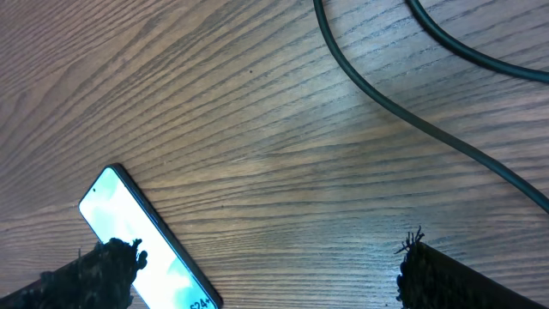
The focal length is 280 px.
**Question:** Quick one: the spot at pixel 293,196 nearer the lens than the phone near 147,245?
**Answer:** Yes.

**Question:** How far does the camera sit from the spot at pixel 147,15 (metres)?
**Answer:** 0.207

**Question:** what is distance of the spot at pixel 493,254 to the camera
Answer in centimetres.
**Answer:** 15.4

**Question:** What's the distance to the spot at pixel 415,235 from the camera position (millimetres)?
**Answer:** 167

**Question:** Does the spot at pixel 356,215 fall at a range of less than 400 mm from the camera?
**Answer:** Yes.

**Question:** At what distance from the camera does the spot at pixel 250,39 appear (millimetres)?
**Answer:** 181

